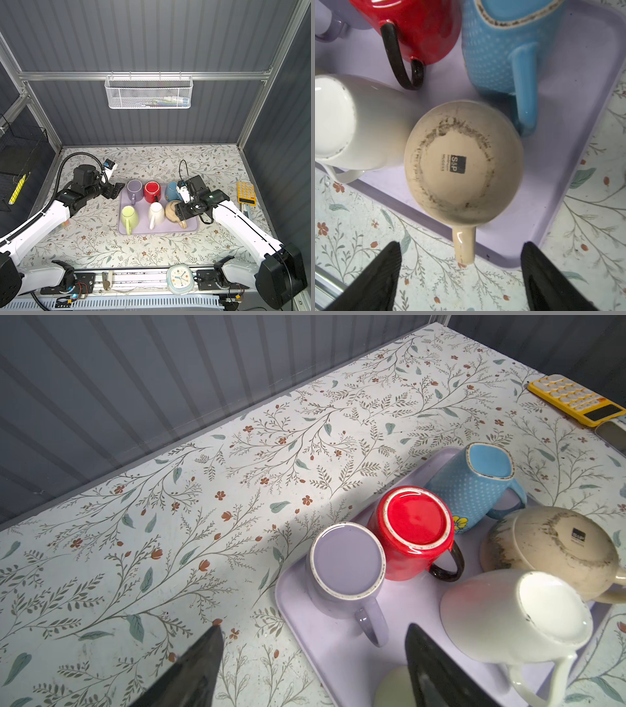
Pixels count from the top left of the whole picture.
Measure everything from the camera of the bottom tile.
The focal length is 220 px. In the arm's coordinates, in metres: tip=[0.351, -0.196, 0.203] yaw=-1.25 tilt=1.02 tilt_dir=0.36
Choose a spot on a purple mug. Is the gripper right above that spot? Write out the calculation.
Purple mug: pixel (347, 566)
Spot straight below the gripper: (320, 649)
Error right in the image ≈ 0.028 m
Error up in the image ≈ 0.063 m
Image right, in the arm's axes = (cos(yaw), sin(yaw)) = (cos(-1.25), sin(-1.25)) = (0.315, -0.949)
Image up, in the arm's axes = (-sin(yaw), cos(yaw)) = (0.949, 0.315)
Move = error right × image right + error up × image up = 0.028 × (0.315, -0.949) + 0.063 × (0.949, 0.315) = (0.069, -0.007) m
New position = tip + move = (0.351, -0.196) + (0.069, -0.007) = (0.420, -0.203) m
Distance to move = √(0.069² + (-0.007)²) = 0.069 m
Lined up (within 0.02 m)? 0.069 ≥ 0.02, so no
